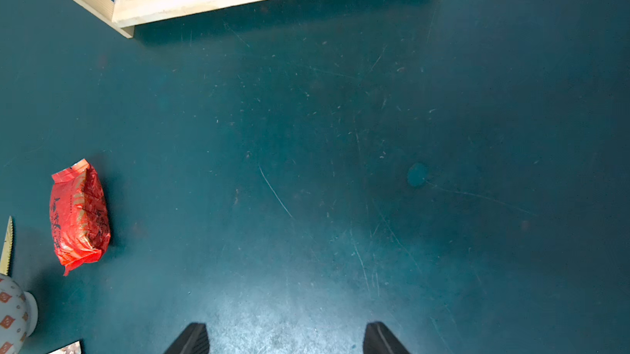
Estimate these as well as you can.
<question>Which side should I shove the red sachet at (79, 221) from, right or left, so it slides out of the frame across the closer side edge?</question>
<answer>right</answer>
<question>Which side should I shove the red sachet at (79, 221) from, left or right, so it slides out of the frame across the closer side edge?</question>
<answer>right</answer>
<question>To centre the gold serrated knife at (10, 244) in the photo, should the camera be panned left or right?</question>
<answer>left</answer>
